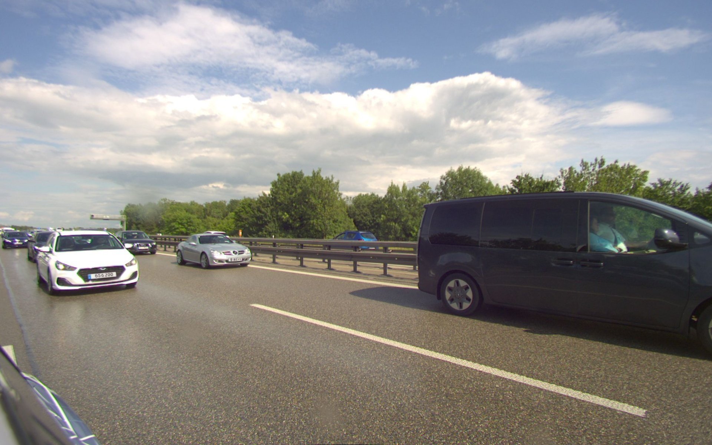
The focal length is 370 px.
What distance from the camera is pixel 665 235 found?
4.32 metres

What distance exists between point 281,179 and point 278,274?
54.2 m

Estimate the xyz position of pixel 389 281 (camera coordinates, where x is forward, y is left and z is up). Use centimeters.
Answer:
(1033, -109, -163)

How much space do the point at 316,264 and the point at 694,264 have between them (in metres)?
12.9

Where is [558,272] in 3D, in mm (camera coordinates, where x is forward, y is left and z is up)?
(5027, -2830, -674)

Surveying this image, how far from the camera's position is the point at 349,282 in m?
10.1

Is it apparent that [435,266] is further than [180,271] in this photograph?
No

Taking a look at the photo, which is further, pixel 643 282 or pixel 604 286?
pixel 604 286

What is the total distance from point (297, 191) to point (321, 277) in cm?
4795

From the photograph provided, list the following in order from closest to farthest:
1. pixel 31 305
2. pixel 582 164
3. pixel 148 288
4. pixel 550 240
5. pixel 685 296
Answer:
pixel 685 296
pixel 550 240
pixel 31 305
pixel 148 288
pixel 582 164

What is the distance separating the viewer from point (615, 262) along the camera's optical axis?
4.63 metres

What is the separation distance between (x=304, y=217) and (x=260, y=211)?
23.8 ft

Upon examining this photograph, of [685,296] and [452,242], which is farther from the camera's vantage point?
[452,242]

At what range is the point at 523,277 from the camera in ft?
17.7

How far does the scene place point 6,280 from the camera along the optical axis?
1135 cm

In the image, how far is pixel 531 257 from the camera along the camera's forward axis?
531 centimetres

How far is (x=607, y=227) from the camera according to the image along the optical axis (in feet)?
15.4

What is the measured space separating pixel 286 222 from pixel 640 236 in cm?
5851

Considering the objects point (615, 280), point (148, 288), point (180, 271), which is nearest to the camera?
point (615, 280)

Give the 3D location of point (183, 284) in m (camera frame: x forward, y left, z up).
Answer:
(9.93, 4.48, -1.65)

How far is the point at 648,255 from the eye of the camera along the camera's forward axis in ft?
14.5

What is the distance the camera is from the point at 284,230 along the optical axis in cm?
6352

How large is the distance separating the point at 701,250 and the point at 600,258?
37.6 inches
